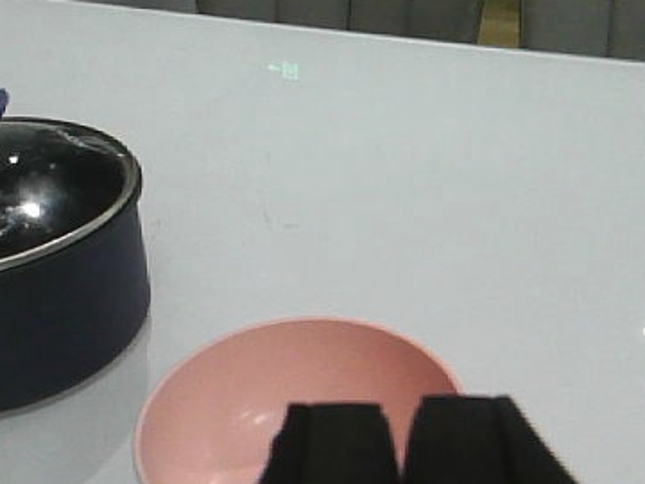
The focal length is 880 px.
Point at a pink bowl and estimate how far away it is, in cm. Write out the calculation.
Position in the image: (212, 416)
Edges: (142, 481), (420, 347)
Span in the image = sqrt((420 - 142)**2 + (481 - 347)**2) = 309 px
Physical span ~ 13.3 cm
Depth = focal length * physical span / span in the image = 880 * 13.3 / 309 = 37.9 cm
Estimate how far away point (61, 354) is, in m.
0.436
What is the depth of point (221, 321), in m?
0.505
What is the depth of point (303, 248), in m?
0.573
